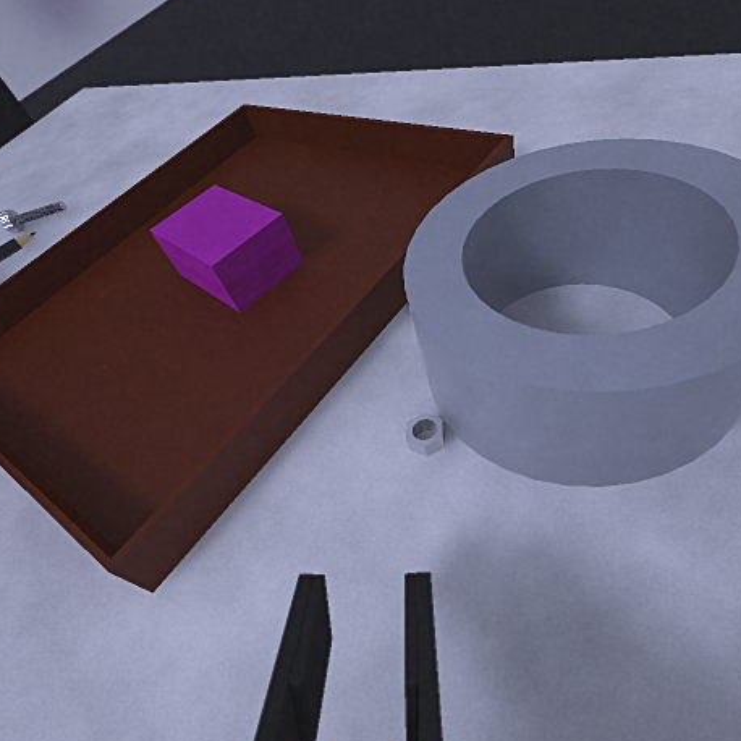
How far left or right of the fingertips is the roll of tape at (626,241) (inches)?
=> 3.6 inches right
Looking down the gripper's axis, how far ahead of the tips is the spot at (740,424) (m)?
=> approximately 0.057 meters
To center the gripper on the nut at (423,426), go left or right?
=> right
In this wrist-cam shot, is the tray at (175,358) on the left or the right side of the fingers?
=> left
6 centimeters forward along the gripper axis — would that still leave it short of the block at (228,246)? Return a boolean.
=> true
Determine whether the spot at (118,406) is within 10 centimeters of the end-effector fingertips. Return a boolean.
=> false
